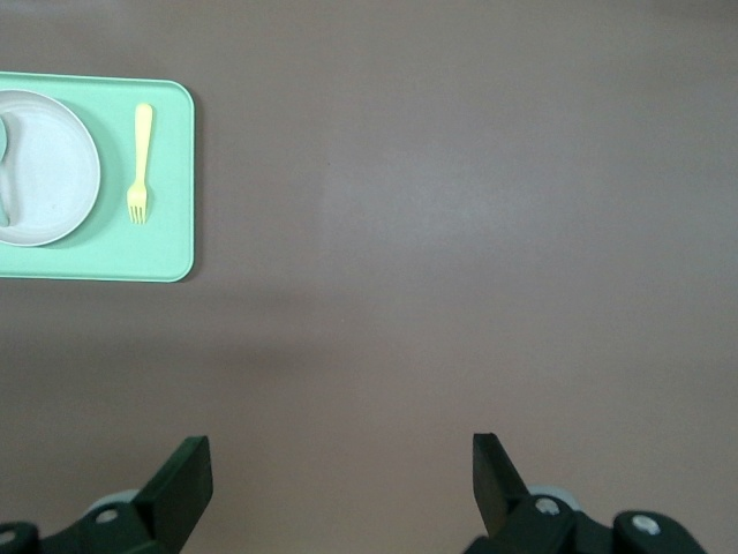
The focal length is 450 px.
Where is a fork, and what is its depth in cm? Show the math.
Position in the image: (144, 112)
Opposite edges: (135, 223), (143, 103)
Apparent span = sqrt((143 - 135)^2 + (223 - 103)^2) = 120 px
Real span: about 15.8 cm
Distance = focal length * real span / apparent span = 450 * 15.8 / 120 = 59.2 cm
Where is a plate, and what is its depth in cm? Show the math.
Position in the image: (50, 167)
Opposite edges: (50, 97), (50, 241)
Apparent span = 241 - 97 = 144 px
Real span: about 18.5 cm
Distance = focal length * real span / apparent span = 450 * 18.5 / 144 = 57.8 cm
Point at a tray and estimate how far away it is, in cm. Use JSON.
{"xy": [108, 248], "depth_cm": 60.0}
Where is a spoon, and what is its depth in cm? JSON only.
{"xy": [4, 214], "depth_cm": 57.9}
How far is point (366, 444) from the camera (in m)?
0.641
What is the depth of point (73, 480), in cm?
63.0
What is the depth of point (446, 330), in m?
0.630
